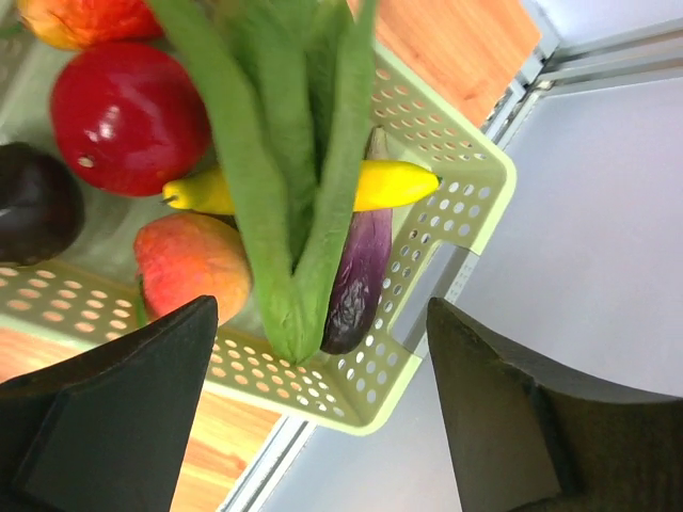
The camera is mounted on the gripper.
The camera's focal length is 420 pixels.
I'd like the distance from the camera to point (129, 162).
8.0 in
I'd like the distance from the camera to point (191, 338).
4.9 in
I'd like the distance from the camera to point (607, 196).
11.9 in
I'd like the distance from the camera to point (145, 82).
7.8 in
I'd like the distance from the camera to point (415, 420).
12.6 in
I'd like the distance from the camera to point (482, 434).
3.7 in
